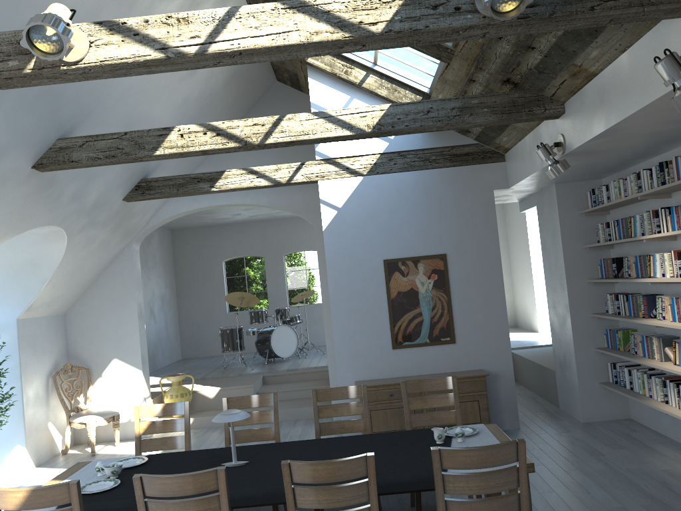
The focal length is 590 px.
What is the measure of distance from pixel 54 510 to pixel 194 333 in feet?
34.7

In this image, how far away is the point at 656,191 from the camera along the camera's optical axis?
5.14 metres

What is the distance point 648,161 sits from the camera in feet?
19.0

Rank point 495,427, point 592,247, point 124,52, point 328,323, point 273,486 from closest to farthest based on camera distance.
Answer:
1. point 124,52
2. point 273,486
3. point 495,427
4. point 592,247
5. point 328,323

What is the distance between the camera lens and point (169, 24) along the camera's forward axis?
3041 mm

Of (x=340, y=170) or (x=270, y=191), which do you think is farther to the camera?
(x=270, y=191)

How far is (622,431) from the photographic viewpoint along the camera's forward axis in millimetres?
6277

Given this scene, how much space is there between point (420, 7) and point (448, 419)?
10.5 feet

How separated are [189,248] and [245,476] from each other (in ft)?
34.0

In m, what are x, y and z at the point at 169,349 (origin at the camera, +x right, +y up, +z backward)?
(-3.64, -2.00, -12.54)

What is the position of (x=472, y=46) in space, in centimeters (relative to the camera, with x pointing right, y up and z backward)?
(105, 167, -471)

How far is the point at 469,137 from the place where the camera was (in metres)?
6.91

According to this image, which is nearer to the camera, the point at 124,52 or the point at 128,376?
the point at 124,52

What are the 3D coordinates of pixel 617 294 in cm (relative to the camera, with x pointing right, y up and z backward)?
(300, -42, -640)

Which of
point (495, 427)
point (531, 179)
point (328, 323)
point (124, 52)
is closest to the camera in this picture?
point (124, 52)

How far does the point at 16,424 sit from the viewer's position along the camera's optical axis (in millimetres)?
7018

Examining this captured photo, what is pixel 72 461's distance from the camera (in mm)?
7272

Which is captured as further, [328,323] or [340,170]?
[328,323]

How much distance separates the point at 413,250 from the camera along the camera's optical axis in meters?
6.89

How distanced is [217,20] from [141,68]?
48cm

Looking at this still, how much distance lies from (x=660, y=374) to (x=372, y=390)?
9.59ft

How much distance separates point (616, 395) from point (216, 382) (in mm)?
5799

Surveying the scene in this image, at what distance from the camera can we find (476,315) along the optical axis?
6.84 m
